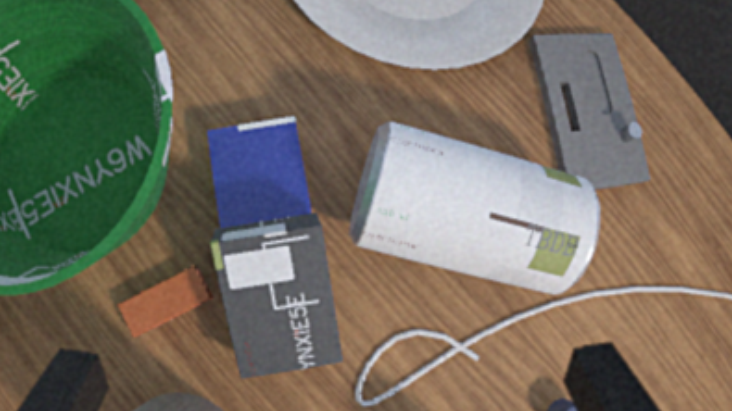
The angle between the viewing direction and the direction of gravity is 12°.
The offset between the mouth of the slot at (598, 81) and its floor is 3 millimeters.
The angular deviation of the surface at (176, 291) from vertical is 90°.
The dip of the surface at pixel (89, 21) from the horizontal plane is 76°.
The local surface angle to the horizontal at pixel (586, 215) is 9°.
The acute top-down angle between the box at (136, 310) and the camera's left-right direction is 30°.
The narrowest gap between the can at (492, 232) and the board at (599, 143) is 12 millimeters.
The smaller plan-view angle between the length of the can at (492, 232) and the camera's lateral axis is 14°.
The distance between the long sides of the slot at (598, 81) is 12 millimeters.
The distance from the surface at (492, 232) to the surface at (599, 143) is 129 millimeters.
